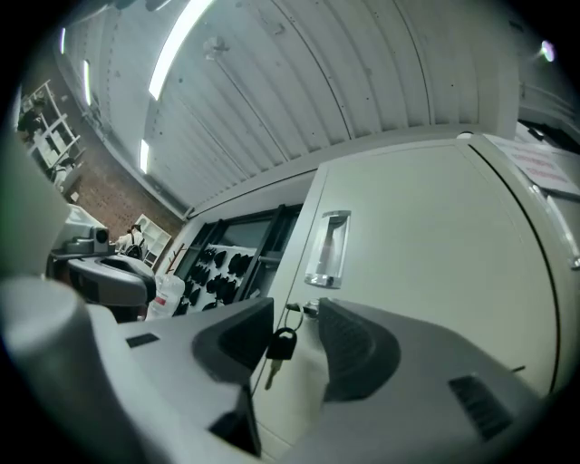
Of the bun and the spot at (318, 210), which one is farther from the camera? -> not found
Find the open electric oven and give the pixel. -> open electric oven not visible
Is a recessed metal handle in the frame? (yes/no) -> yes
